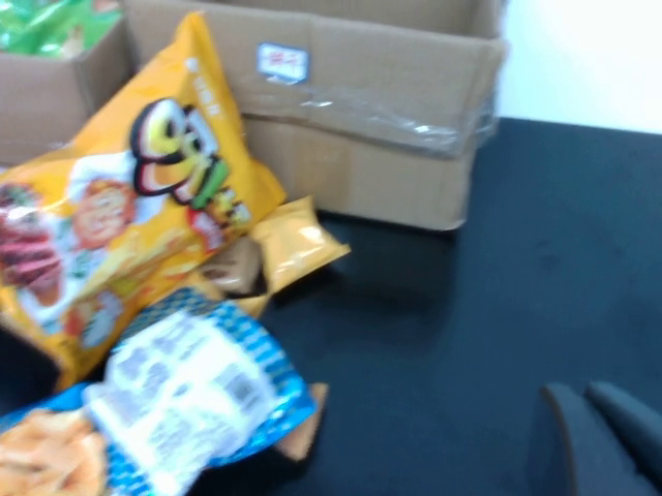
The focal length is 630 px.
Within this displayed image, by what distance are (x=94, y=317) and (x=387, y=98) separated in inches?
10.35

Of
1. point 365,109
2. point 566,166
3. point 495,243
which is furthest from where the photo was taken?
point 566,166

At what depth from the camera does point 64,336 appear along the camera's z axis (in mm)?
421

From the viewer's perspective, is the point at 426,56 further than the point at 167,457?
Yes

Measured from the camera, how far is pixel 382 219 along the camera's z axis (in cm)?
57.3

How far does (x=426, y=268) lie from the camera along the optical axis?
1.768ft

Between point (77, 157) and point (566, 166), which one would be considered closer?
point (77, 157)

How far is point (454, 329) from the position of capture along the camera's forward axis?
1.626ft

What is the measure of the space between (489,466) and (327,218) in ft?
0.860

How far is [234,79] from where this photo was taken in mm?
497

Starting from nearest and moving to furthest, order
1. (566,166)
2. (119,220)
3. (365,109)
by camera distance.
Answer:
1. (119,220)
2. (365,109)
3. (566,166)

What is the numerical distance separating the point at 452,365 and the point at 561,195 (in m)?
0.229

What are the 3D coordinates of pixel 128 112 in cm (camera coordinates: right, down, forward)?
(-13.8, -10.3, 43.6)

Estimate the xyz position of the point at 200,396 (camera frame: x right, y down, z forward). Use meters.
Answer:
(-0.079, 0.083, 0.386)

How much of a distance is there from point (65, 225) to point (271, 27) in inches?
7.94

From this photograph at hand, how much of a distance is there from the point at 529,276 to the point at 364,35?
24.2 centimetres

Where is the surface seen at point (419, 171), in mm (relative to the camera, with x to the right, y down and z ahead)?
(74, -75, 515)

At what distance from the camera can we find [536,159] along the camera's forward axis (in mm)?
637

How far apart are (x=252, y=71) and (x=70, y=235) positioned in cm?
18.7

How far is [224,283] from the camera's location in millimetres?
512

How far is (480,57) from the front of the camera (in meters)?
0.426

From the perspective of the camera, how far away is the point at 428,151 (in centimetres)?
49.5

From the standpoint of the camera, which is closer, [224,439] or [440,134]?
[224,439]
